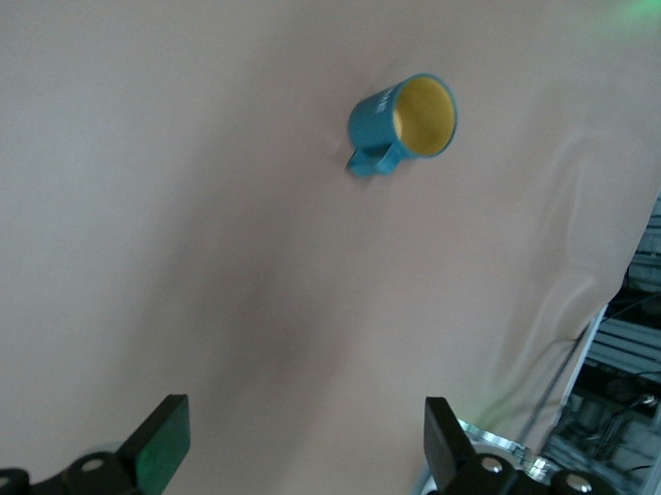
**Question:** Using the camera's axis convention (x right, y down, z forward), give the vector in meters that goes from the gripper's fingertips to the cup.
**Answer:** (0.094, -0.210, 0.288)

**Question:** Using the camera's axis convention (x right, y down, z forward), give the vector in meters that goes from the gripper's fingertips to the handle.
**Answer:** (0.045, -0.156, 0.263)

